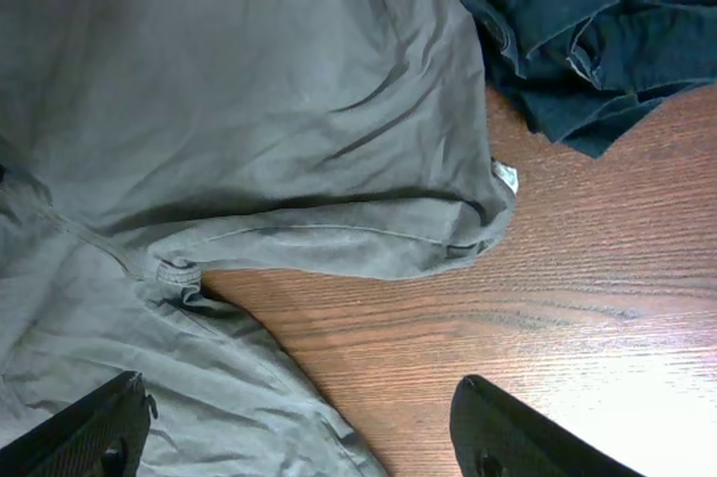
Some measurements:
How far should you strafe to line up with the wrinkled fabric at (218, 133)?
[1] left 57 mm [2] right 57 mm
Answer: [1] left 57 mm
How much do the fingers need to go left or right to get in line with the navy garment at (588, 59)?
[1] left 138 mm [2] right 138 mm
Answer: [2] right 138 mm
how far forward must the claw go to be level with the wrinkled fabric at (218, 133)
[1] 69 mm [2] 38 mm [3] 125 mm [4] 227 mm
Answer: [4] 227 mm
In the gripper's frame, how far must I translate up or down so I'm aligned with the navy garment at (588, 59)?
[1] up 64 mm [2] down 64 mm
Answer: [1] up 64 mm
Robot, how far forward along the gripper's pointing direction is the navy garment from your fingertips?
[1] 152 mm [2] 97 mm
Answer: [1] 152 mm
